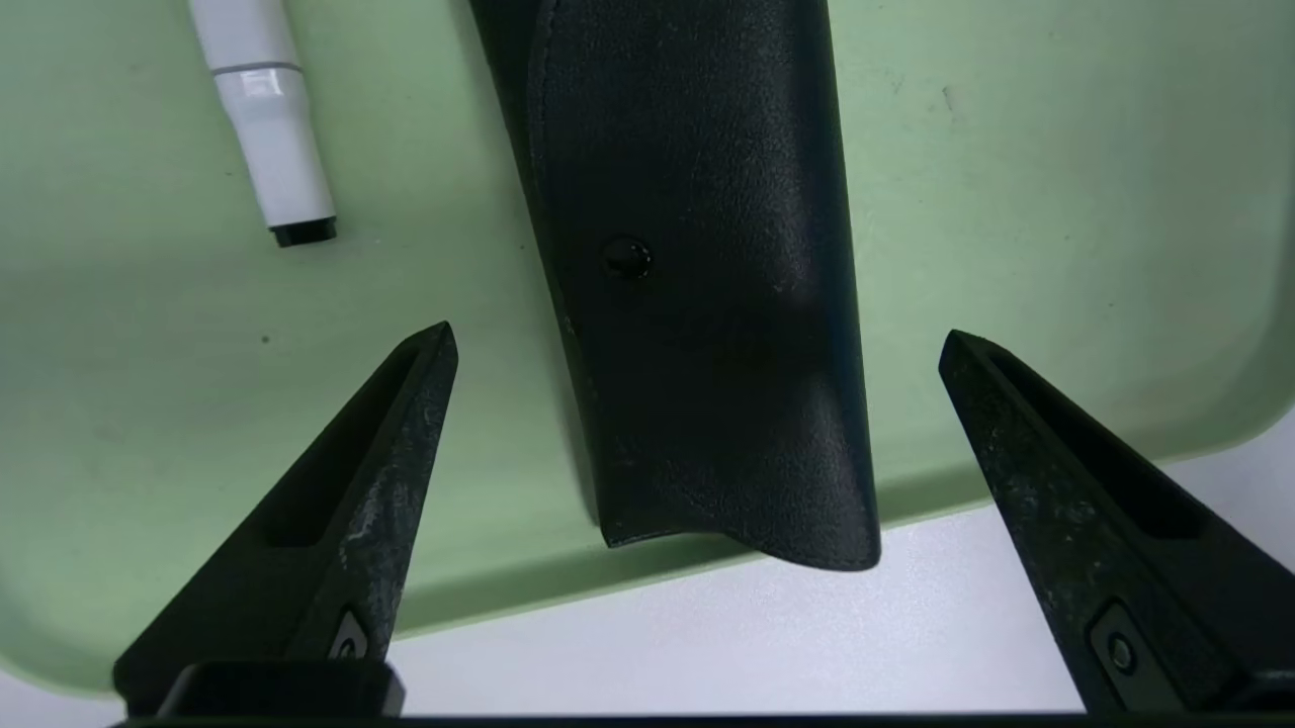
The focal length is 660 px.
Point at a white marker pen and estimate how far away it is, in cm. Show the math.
Location: (268, 130)
Opposite edges: (233, 126), (309, 106)
Size in the image = sqrt((309 - 233)^2 + (126 - 106)^2) = 79 px
Real size: about 1.6 cm
Distance = focal length * real size / size in the image = 660 * 1.6 / 79 = 13.4 cm
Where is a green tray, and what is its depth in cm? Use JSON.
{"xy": [1062, 203], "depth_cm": 18.0}
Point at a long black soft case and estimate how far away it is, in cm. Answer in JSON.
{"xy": [697, 282], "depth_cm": 13.7}
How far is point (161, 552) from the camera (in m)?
0.175
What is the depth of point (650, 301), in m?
0.140
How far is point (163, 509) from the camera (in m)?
0.171
